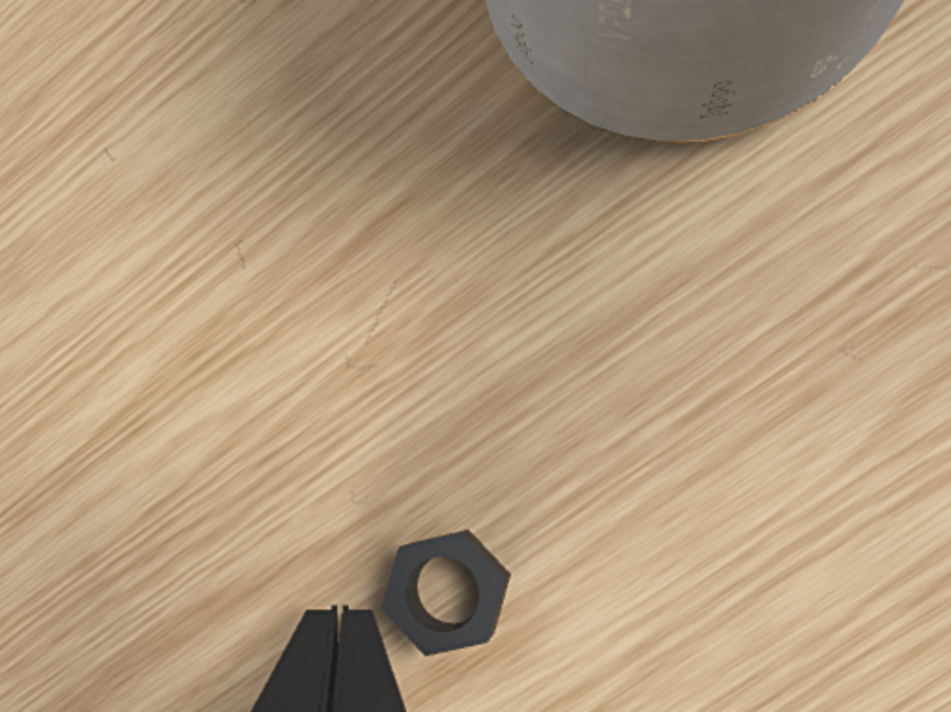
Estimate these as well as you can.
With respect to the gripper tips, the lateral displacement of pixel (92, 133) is 5 cm left.
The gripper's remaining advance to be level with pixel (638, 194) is 3 cm.
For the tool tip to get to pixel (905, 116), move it 10 cm right, 9 cm up and 3 cm forward.
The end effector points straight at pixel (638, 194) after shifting 5 cm right and 7 cm up.
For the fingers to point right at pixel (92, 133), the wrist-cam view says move up.
